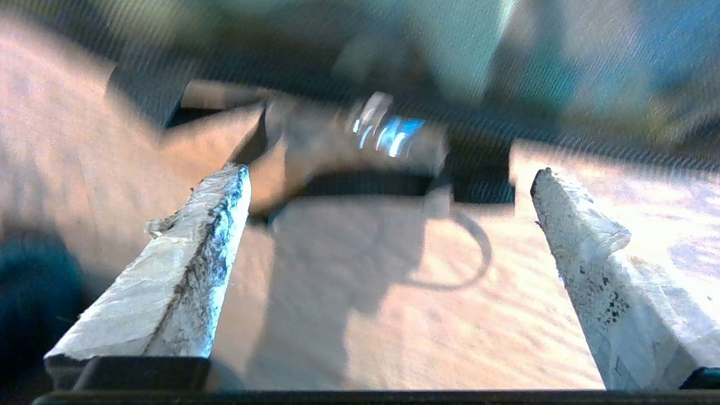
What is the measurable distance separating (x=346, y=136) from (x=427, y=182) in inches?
2.73

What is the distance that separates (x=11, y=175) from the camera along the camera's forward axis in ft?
1.150

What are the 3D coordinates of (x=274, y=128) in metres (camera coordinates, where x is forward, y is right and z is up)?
(0.282, -0.064, 0.055)

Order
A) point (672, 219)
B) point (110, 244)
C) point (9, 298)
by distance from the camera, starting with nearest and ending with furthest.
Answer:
point (672, 219) → point (9, 298) → point (110, 244)

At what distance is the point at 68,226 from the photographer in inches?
14.47

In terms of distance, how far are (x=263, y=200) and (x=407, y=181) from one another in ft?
0.393

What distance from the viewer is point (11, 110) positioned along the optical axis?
317 mm

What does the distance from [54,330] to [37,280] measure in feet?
0.180

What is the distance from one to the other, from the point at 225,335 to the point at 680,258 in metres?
0.415

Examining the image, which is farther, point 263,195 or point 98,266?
point 98,266

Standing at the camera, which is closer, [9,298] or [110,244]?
[9,298]

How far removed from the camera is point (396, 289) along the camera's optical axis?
33.5 centimetres

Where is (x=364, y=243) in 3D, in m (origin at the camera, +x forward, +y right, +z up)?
(0.317, 0.004, -0.035)

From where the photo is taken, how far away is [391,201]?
11.59 inches

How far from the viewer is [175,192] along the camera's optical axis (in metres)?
0.327

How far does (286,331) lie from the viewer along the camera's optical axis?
1.257 feet

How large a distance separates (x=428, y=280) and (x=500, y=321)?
0.076m

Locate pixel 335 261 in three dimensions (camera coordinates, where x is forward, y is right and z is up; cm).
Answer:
(33.1, -2.2, -5.2)

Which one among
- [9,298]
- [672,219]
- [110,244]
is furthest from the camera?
[110,244]

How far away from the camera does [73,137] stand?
31.9 cm

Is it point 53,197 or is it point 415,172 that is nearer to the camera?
point 415,172

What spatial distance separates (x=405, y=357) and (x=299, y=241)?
161mm

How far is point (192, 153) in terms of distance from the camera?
0.306 m
